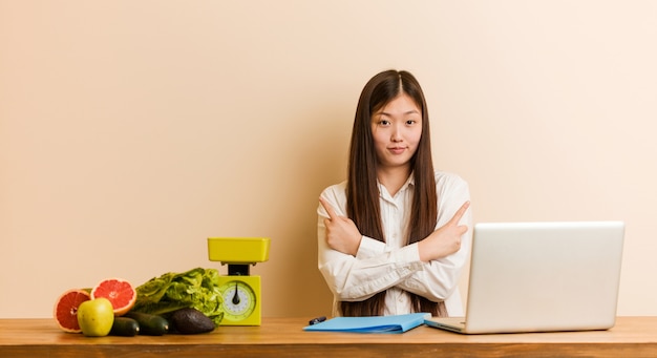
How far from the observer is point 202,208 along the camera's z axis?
3.47m

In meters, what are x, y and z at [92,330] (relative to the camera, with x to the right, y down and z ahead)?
(-0.58, 0.37, 2.05)

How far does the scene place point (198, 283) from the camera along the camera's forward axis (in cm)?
220

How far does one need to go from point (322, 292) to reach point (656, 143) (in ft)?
5.10

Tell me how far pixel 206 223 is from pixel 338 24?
990 mm

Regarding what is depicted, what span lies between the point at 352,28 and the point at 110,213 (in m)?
1.26

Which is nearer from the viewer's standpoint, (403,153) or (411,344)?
(411,344)

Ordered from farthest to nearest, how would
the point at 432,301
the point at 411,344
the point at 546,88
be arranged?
the point at 546,88 → the point at 432,301 → the point at 411,344

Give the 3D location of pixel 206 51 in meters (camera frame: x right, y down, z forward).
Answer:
(-0.51, -0.53, 3.47)

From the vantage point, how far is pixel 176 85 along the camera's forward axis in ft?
11.4

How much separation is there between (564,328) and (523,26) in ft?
5.75

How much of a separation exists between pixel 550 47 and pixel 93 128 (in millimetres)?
1940

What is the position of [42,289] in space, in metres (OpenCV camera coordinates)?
(-1.18, 0.45, 3.45)

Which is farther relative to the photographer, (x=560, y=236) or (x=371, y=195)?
(x=371, y=195)

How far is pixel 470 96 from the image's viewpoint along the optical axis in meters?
3.53

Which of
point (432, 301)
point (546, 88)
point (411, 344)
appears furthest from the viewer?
point (546, 88)

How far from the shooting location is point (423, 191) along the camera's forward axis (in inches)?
122

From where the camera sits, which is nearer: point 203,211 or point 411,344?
point 411,344

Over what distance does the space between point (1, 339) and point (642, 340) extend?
60.3 inches

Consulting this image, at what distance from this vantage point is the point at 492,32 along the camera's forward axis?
3.54 meters

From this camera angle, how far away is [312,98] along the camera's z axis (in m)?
3.49

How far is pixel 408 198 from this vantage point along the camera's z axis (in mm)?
3162

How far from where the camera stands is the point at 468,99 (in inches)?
139
